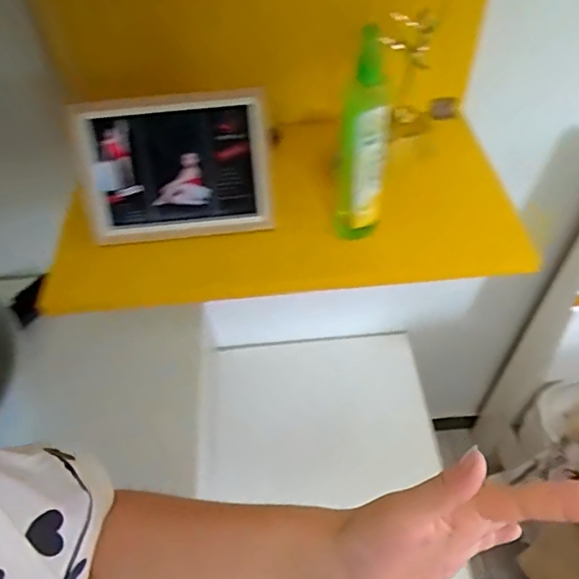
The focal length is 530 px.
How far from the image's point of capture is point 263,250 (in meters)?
0.538

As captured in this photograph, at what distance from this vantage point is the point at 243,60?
0.585m

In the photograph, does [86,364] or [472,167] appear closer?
[472,167]

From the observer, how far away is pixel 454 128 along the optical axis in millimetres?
661

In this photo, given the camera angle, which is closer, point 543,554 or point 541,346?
point 543,554

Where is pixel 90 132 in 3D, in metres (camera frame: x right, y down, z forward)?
(-0.192, -0.152, 0.506)

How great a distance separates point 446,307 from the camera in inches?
41.22

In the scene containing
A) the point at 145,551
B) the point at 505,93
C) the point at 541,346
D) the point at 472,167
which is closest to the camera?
the point at 145,551

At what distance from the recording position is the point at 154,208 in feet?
1.749

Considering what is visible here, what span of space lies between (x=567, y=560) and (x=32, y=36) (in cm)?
107.1

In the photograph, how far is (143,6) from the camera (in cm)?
38.1

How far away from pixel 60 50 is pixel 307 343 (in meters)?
0.737

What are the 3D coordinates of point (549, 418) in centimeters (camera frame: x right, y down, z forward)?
(50.0, 24.7, 100.9)

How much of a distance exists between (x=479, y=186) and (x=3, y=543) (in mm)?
546

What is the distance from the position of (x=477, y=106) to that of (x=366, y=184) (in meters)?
0.301

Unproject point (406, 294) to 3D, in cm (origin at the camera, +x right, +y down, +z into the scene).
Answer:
(22.3, 0.9, 100.3)

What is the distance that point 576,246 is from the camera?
2.829 ft

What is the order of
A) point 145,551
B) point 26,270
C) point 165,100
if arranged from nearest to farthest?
point 145,551
point 165,100
point 26,270

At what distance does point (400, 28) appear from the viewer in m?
0.523

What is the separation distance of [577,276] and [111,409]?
2.536 feet

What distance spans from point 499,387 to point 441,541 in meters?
1.022

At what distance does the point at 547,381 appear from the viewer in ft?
3.446
